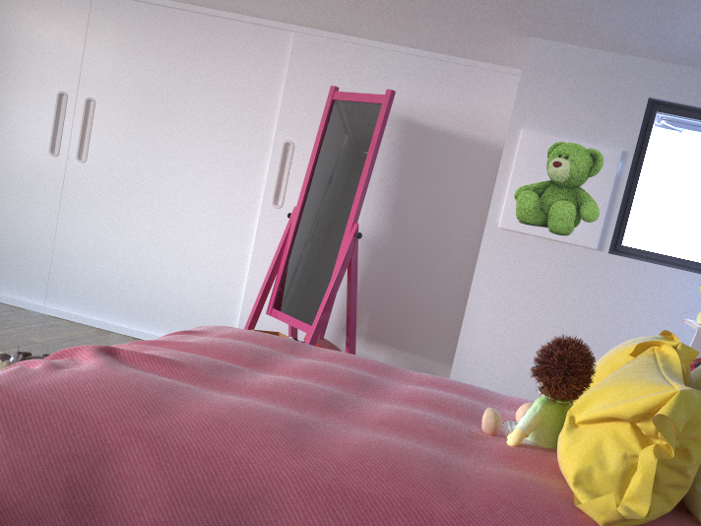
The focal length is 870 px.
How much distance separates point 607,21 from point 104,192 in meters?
2.74

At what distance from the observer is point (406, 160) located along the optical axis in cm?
443

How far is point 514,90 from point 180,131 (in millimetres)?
1744

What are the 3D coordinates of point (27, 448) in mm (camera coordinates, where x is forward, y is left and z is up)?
(1844, 680, -391)

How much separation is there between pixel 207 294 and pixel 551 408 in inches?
110

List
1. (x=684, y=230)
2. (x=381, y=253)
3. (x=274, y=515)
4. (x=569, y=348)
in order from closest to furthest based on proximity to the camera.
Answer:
(x=274, y=515)
(x=569, y=348)
(x=684, y=230)
(x=381, y=253)

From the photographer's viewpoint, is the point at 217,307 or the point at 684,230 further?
the point at 217,307

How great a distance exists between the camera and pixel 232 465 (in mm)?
1806

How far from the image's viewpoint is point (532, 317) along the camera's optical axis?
394cm

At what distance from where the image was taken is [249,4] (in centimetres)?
444

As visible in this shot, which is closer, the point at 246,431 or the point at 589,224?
the point at 246,431

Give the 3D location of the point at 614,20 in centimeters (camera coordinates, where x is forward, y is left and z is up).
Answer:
(356, -106, 97)

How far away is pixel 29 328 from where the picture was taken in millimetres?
4497

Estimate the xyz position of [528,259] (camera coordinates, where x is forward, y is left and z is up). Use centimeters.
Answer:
(393, -81, 2)

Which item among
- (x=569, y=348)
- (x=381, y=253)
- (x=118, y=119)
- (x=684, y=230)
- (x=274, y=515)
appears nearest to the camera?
(x=274, y=515)

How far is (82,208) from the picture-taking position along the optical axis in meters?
4.87

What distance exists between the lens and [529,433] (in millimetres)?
2218

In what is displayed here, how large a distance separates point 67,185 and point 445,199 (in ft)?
6.80

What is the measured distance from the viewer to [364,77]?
446cm

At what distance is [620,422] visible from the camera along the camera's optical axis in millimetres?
1888

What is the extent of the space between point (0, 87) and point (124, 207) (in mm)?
954

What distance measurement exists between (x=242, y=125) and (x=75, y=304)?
4.49ft
